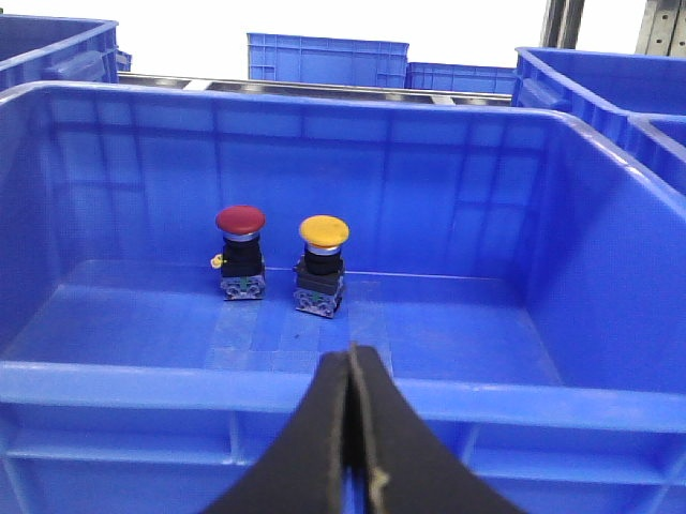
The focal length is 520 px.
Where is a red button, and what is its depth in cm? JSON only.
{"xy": [241, 222], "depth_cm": 40.5}
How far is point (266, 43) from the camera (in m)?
1.256
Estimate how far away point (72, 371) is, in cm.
14.7
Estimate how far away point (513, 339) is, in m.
0.412
